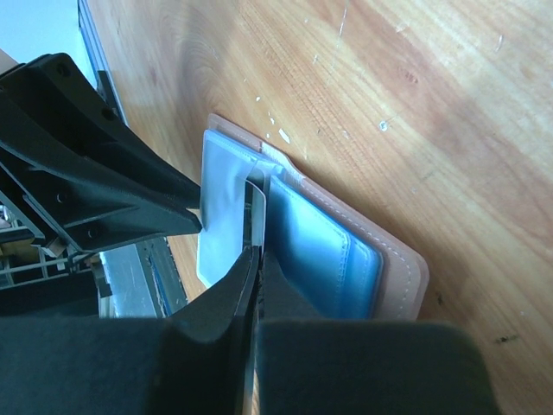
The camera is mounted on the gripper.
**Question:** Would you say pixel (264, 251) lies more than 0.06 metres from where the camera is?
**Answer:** Yes

